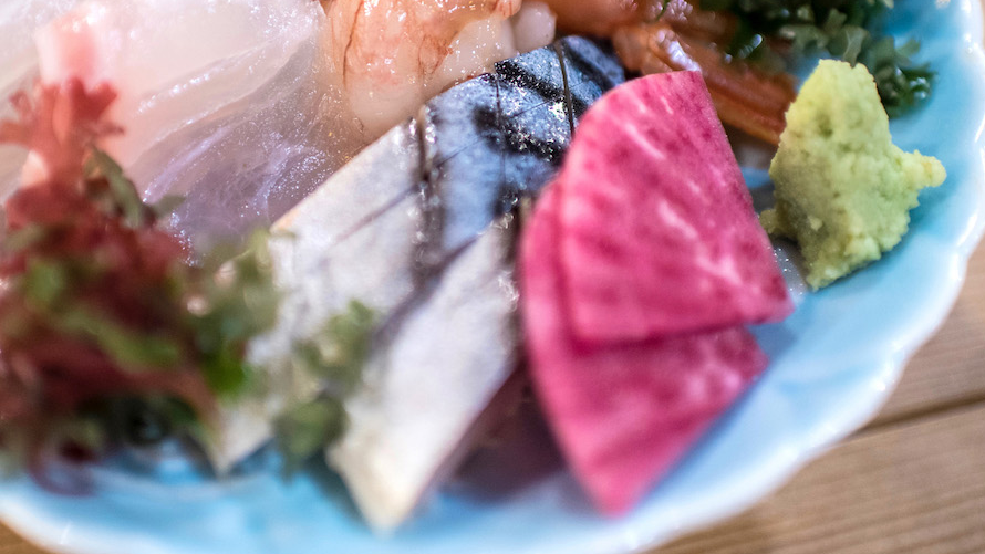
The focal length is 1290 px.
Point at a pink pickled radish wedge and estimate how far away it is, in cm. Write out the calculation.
Pixel: (620, 383)
Edge pixels: (520, 257), (683, 456)
Size in the image = √((683 − 520)² + (456 − 257)²) = 257 px
Actual size ≈ 2.6 cm
Depth = focal length × actual size / size in the image = 1290 × 2.6 / 257 = 13.1 cm
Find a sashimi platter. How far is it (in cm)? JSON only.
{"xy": [358, 111], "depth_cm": 16.7}
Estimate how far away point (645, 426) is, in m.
0.131
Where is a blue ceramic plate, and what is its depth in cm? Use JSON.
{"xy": [505, 482], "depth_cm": 13.6}
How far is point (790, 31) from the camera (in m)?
0.185
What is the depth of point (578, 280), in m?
0.132
